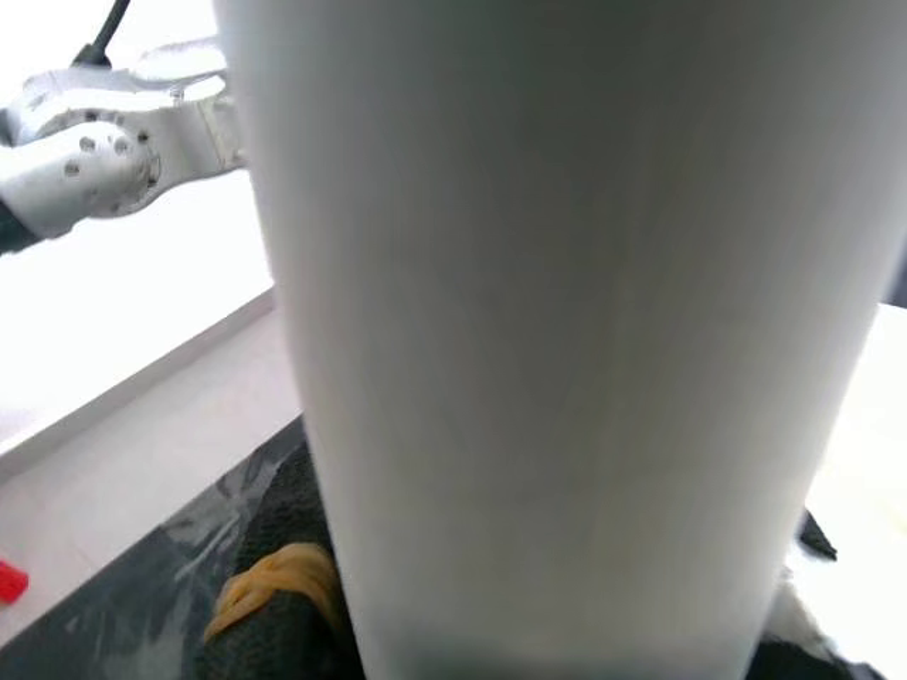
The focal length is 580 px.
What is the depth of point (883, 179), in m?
0.049
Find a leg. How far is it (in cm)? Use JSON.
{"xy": [567, 325], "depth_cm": 5.1}
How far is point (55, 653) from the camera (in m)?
0.221
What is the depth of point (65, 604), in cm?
23.7
